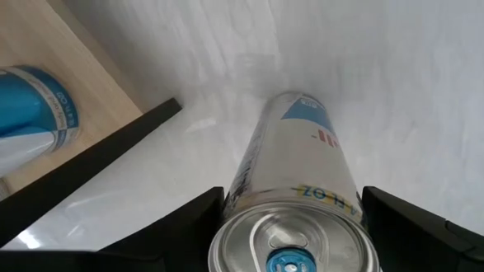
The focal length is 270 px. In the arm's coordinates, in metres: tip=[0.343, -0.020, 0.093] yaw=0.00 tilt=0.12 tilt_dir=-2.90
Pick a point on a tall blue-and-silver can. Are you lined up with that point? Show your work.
Tall blue-and-silver can: at (290, 205)
Spot straight below the gripper: (290, 197)
Gap right in the picture ≈ 0.001 m
Gap up in the picture ≈ 0.017 m, after correcting for the viewing angle (in raw pixels, the point is below the landing spot)
Picture right, in the arm's axes = (cos(yaw), sin(yaw)) = (cos(0.00), sin(0.00)) = (1.000, 0.000)
Picture up, in the arm's axes = (-sin(yaw), cos(yaw)) = (0.000, 1.000)
Move = gap right * picture right + gap up * picture up = 0.001 * (1.000, 0.000) + 0.017 * (0.000, 1.000) = (0.001, 0.017) m
Goal = tip + move = (0.343, -0.020) + (0.001, 0.017) = (0.344, -0.003) m
Distance to move = sqrt(0.001^2 + 0.017^2) = 0.017 m
Lined up (within 0.02 m)? 0.017 < 0.02, so yes
